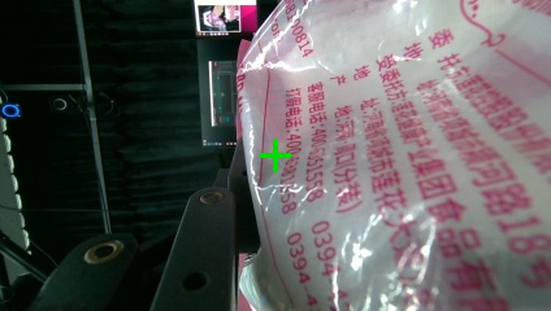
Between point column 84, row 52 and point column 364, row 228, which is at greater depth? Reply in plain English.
Farther: point column 84, row 52
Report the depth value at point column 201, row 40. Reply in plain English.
That's 227 cm.
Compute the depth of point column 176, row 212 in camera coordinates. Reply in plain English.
About 307 cm from the camera.
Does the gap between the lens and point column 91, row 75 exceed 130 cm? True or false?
true
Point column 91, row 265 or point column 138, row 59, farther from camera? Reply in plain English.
Point column 138, row 59 is further away.
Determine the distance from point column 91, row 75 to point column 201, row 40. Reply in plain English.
Somewhere around 148 cm.
